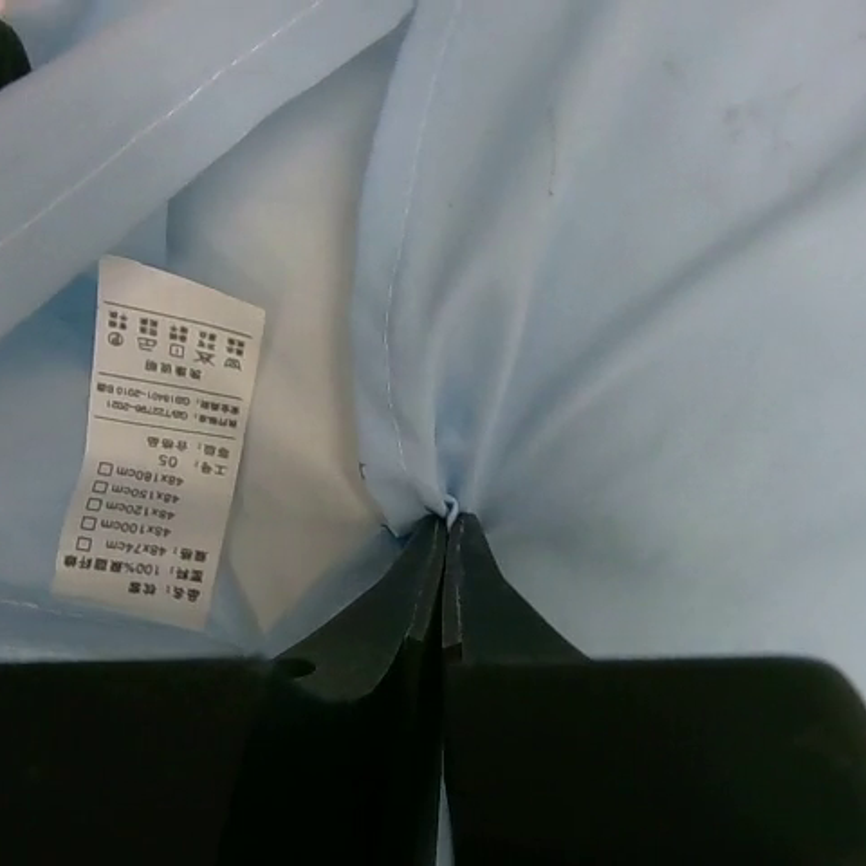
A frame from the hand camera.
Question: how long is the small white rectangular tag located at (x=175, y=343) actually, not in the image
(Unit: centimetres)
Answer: Looks like 6.0 cm.

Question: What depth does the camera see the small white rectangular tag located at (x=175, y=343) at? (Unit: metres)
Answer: Close to 0.126 m.

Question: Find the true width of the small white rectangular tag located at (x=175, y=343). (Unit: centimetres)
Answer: The small white rectangular tag located at (x=175, y=343): about 2.6 cm.

